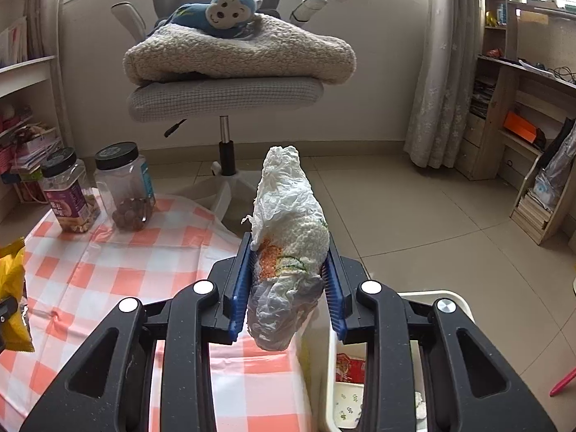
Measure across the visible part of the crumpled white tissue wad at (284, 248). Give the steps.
Actual size: about 3.2 cm
Endpoints: (251, 248), (328, 249)
Apparent size = sqrt((328 - 251)^2 + (249 - 248)^2) = 77 px
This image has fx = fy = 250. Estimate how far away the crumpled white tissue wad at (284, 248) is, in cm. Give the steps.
Depth = focal length * actual size / apparent size = 250 * 3.2 / 77 = 10.4 cm
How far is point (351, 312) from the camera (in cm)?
6.9
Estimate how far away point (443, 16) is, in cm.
84.4
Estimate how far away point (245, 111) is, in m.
0.52
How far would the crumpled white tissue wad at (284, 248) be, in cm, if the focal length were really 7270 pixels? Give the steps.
Depth = focal length * actual size / apparent size = 7270 * 3.2 / 77 = 302.1 cm
